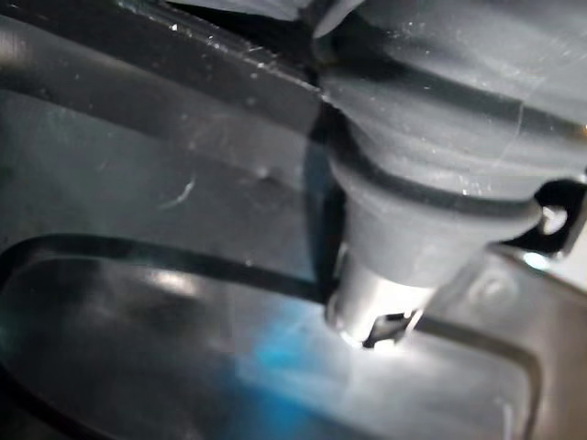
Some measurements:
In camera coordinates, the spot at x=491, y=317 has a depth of 17.6 centimeters.
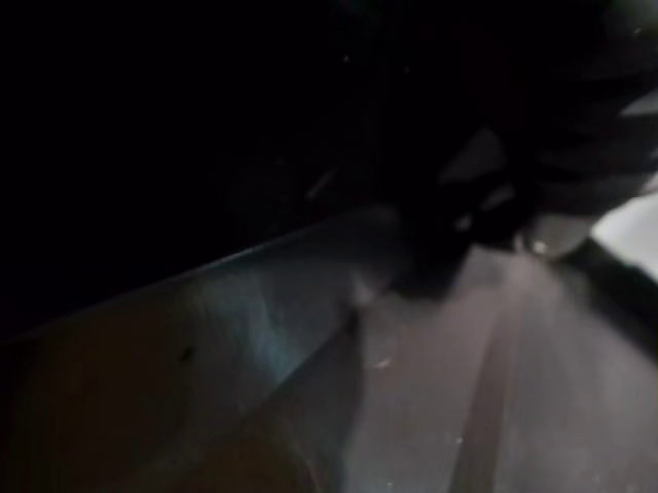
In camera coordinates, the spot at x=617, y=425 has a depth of 7.3 centimeters.
